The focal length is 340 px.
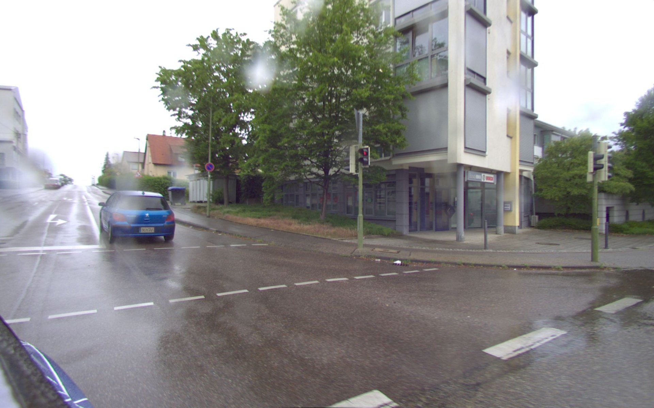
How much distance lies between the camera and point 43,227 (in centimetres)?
1220

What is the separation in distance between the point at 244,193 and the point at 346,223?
1288cm

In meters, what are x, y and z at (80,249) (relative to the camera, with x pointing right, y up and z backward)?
(-6.12, -1.15, -8.60)

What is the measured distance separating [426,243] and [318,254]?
451 centimetres

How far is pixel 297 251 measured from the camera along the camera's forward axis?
9.88m

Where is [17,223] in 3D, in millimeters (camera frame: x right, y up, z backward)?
(-11771, -785, -13163)

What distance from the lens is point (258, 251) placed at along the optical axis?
9.41 m

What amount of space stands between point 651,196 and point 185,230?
77.5 feet

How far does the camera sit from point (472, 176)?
1355cm

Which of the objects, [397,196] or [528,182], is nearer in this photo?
[397,196]

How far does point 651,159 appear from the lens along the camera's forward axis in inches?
744

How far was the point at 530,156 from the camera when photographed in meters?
17.7

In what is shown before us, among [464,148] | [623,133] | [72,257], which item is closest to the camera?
[72,257]

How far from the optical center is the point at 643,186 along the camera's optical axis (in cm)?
1897

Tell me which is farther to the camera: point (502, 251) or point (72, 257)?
point (502, 251)

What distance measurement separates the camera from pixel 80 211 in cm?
2005

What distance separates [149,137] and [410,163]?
5432 cm

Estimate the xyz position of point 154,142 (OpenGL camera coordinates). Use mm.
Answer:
(-28080, 9872, -56813)

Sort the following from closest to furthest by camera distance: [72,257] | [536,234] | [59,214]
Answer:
[72,257]
[536,234]
[59,214]

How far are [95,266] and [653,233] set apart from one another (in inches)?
949

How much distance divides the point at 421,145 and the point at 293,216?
6629mm

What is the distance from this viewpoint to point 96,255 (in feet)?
26.2

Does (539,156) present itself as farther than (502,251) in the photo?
Yes
